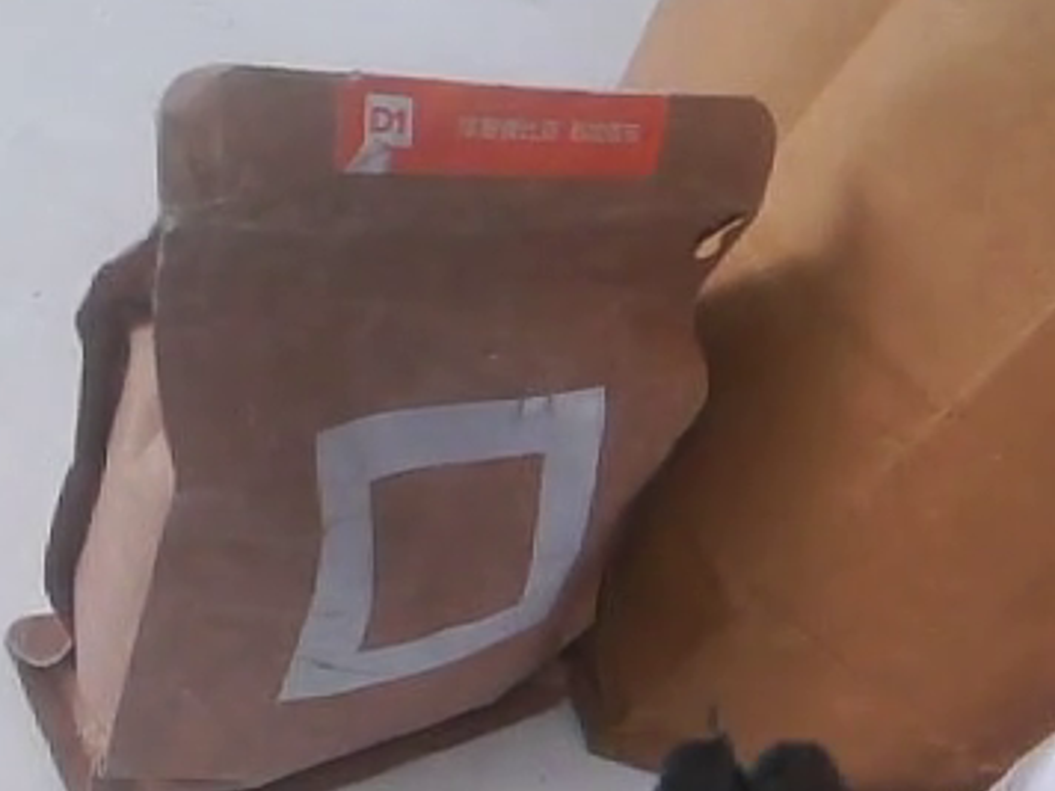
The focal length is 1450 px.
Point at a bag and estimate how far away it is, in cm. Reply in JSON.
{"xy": [395, 362], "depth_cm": 25.4}
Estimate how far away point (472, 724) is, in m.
0.351
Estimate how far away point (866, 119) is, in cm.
29.2
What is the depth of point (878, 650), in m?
0.343
